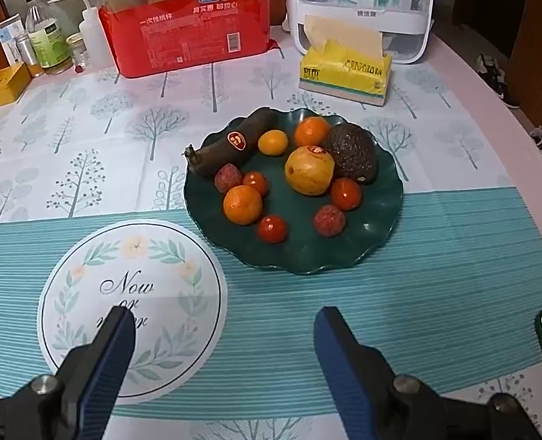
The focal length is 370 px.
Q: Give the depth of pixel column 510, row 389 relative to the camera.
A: It's roughly 26.2 cm from the lens.
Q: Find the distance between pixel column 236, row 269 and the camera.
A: About 35.1 cm.
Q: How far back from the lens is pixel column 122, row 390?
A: Roughly 27.3 cm from the viewpoint.
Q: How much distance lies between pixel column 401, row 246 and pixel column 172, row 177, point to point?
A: Estimated: 27.8 cm.
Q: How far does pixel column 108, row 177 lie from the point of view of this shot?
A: The depth is 43.2 cm.
